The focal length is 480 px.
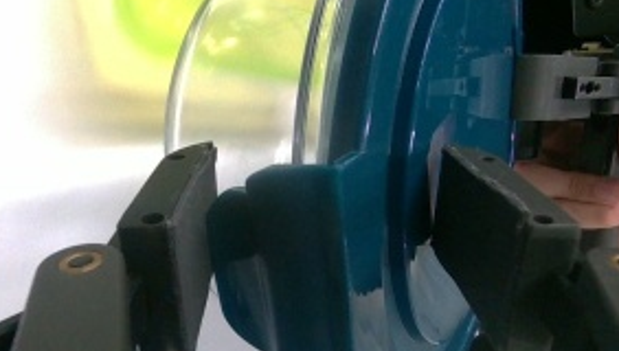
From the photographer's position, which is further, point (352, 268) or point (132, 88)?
point (132, 88)

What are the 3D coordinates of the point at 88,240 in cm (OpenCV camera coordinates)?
(-8.5, 2.5, 18.1)

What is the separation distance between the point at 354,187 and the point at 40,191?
13.9 cm

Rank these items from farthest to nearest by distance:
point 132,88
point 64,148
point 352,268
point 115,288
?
1. point 132,88
2. point 64,148
3. point 352,268
4. point 115,288

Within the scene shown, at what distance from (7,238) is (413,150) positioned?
14.0cm

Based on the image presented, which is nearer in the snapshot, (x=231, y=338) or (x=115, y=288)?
(x=115, y=288)

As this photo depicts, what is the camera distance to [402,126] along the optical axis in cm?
10.2

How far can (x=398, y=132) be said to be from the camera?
10.2 cm

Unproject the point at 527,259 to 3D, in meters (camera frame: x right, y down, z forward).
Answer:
(0.036, 0.014, 0.079)

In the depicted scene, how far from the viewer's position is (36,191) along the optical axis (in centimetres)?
17.2

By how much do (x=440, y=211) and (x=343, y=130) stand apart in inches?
1.34

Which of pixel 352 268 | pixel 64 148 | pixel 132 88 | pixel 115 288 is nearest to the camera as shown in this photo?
pixel 115 288

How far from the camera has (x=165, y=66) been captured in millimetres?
244

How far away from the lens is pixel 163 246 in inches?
2.96

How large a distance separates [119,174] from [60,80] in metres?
0.046

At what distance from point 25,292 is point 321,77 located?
130mm

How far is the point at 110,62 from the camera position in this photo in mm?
219

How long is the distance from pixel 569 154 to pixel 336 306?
0.706 feet

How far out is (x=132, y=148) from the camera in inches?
8.31

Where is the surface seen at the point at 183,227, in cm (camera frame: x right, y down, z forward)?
(-2.2, 0.9, 8.1)

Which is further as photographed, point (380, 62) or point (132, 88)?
point (132, 88)

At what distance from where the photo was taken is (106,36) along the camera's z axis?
22.3 centimetres

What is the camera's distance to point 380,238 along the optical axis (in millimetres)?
98
